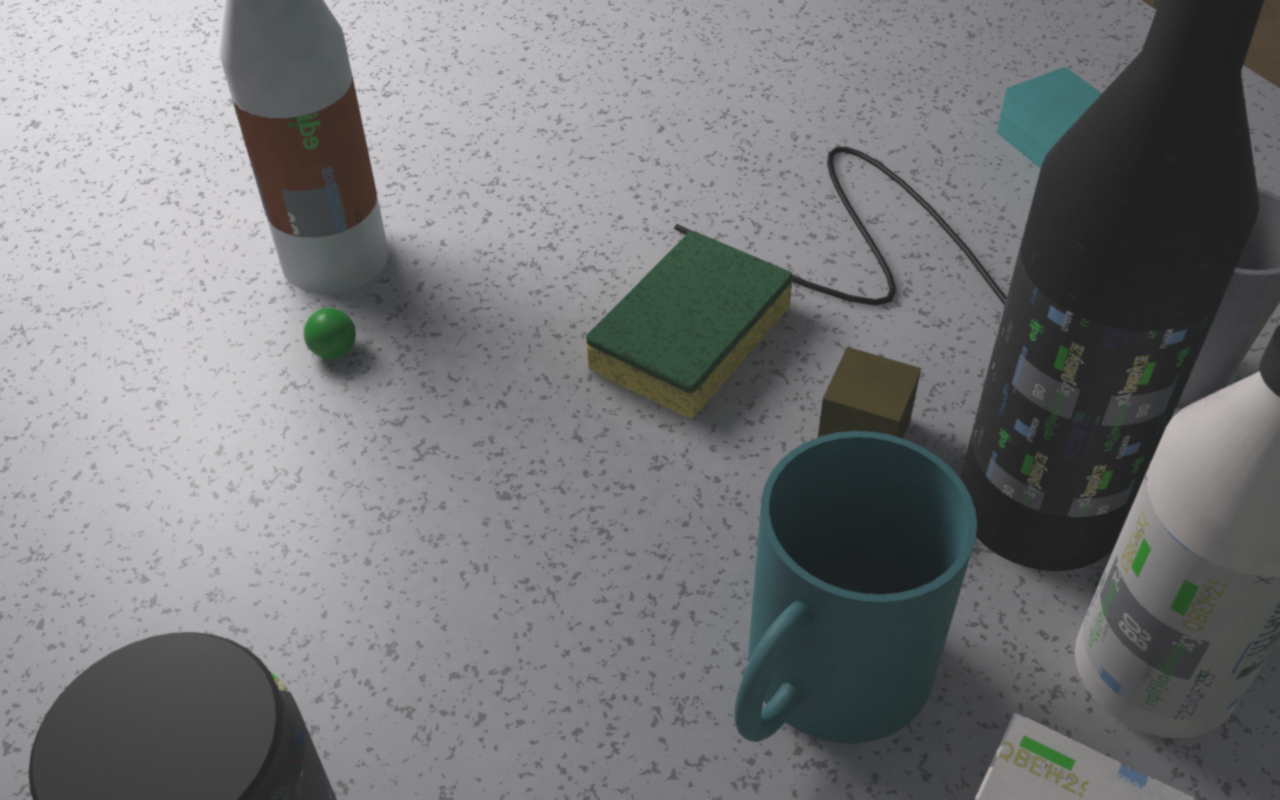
Can you estimate how far the ball at x=329, y=333 is from the cube at x=869, y=395? Answer in inches. Roughly is fine. Digits only.

11

In three-dimensional space, how far apart are the mug at x=858, y=543 and the spot at pixel x=256, y=485? Answer in inches. Roughly is fine. Digits only.

11

What's the z-distance of the mug at x=858, y=543 from the camera? Answer in inches. Roughly is fine. Digits only.

22

depth from camera for the ball at x=329, y=333
Answer in inches. Roughly is fine. Digits only.

26

Between the spot at pixel x=270, y=10 and the spot at pixel x=328, y=254, what's the distance? Answer in inches. Roughly is fine. Digits only.

5

